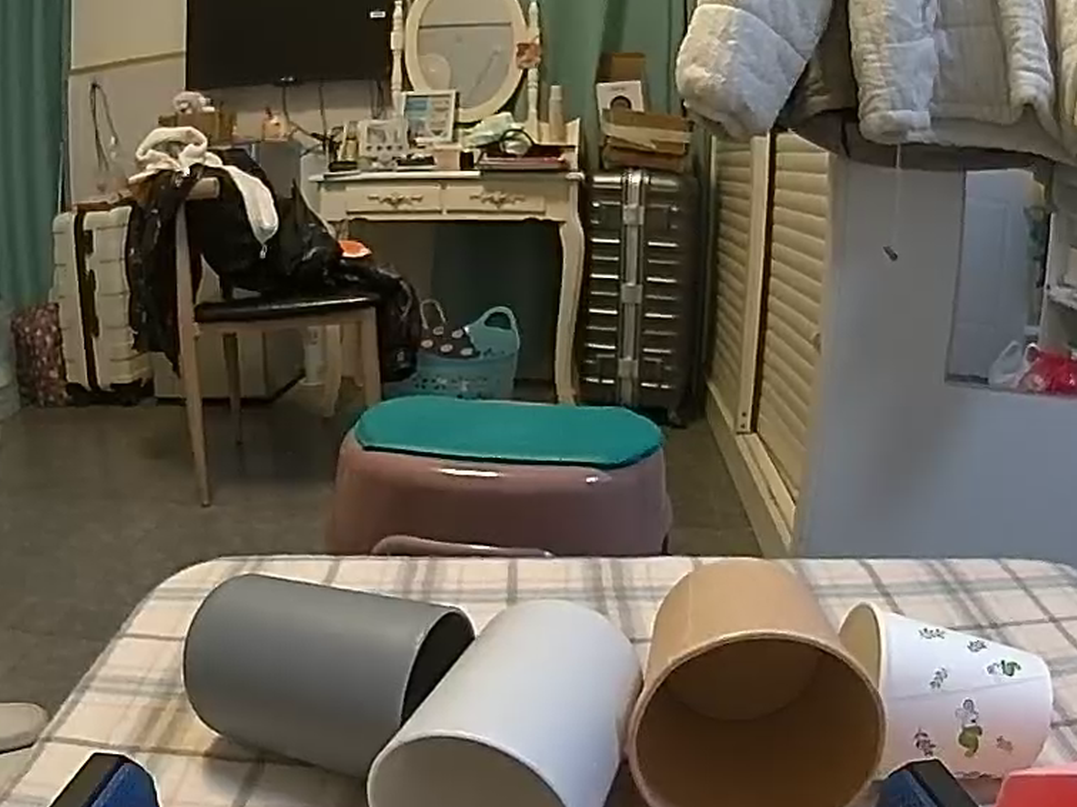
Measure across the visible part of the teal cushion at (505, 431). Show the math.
Physical size ≈ 31.0 cm
Edge pixels: (357, 422), (660, 441)
Apparent size = √((660 - 357)² + (441 - 422)²) = 304 px
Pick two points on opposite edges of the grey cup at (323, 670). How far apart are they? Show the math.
Physical size ≈ 6.6 cm
Edge pixels: (308, 761), (337, 588)
Apparent size = √((337 - 308)² + (761 - 588)²) = 175 px
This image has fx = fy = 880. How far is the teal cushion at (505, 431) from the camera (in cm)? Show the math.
Depth = focal length × physical size / apparent size = 880 × 31.0 / 304 = 89.7 cm
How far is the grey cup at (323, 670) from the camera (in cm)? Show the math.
Depth = focal length × physical size / apparent size = 880 × 6.6 / 175 = 33.2 cm
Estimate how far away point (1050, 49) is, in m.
0.843
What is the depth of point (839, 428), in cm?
127.0
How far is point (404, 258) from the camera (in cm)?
258.0
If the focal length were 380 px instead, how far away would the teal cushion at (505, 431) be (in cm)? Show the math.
Depth = focal length × physical size / apparent size = 380 × 31.0 / 304 = 38.8 cm
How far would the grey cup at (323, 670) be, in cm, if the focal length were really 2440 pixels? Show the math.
Depth = focal length × physical size / apparent size = 2440 × 6.6 / 175 = 92.0 cm
